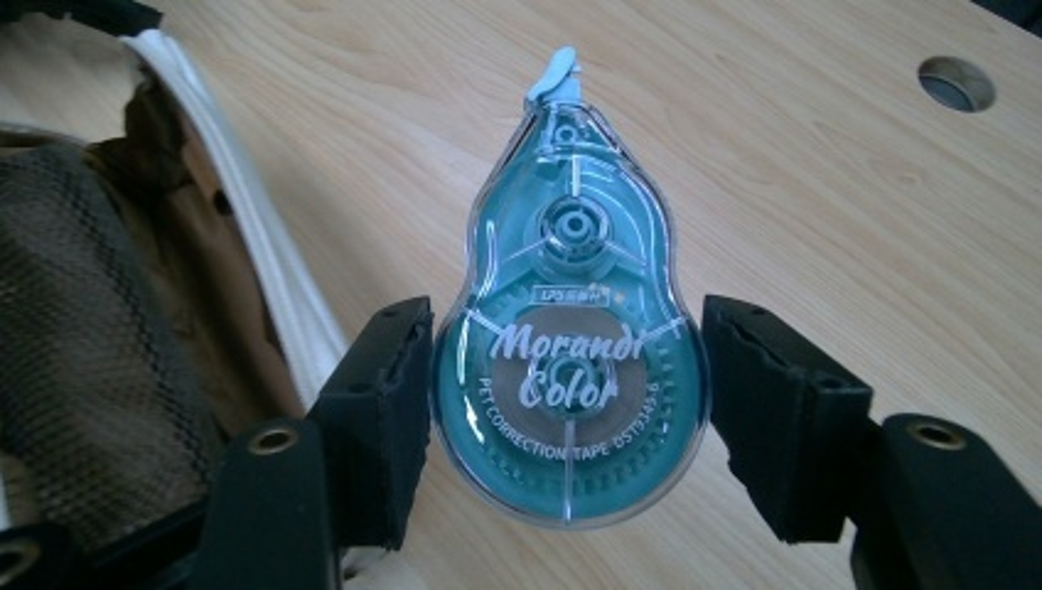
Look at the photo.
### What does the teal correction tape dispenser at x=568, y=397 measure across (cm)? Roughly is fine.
Around 4 cm

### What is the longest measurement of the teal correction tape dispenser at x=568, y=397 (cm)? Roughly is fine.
Around 6 cm

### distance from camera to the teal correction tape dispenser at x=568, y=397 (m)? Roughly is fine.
Around 0.08 m

